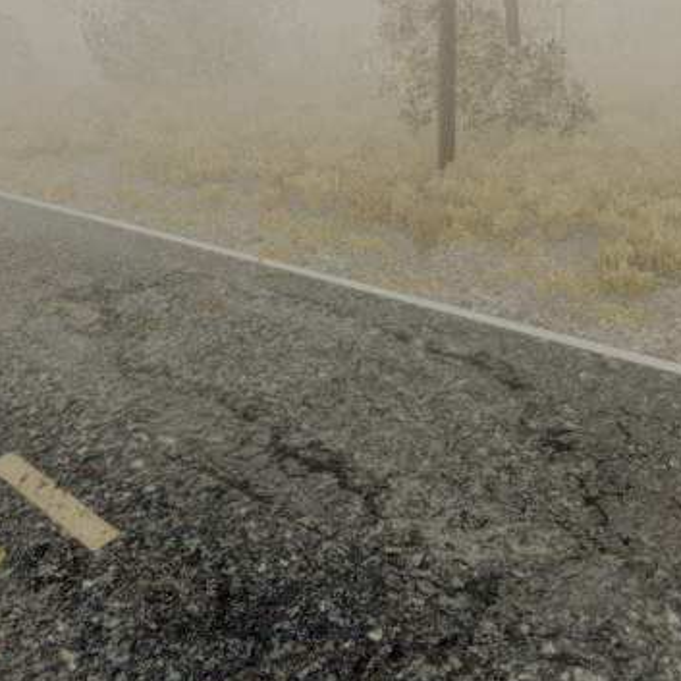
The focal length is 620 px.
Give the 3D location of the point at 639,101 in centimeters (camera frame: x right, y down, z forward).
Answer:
(655, -525, 1256)

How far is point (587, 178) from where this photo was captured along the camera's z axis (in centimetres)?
871

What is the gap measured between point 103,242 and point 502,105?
24.0 ft

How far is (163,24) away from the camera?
2446 cm

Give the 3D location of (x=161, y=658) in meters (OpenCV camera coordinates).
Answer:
(-0.85, 1.57, 3.26)

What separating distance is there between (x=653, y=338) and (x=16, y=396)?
5626mm

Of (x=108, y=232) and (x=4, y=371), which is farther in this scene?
(x=108, y=232)

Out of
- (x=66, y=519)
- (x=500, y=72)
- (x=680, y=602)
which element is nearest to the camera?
(x=680, y=602)

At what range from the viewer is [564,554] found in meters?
3.27

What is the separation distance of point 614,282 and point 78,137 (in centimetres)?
1460

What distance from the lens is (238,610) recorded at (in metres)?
3.40

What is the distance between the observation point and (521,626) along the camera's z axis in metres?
2.96

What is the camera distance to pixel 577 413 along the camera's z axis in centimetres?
433

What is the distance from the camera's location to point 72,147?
53.5ft

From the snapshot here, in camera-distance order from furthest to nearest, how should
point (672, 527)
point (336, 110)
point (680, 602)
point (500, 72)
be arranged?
point (336, 110), point (500, 72), point (672, 527), point (680, 602)

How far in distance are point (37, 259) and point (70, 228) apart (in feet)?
4.56

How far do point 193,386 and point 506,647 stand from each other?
3434 millimetres

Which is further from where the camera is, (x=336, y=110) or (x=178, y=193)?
(x=336, y=110)

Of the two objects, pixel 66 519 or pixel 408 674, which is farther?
pixel 66 519

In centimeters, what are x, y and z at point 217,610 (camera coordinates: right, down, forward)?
(-62, 142, 343)

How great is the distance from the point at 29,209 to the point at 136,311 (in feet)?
19.3

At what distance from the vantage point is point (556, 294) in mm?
6426

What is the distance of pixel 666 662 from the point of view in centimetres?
265
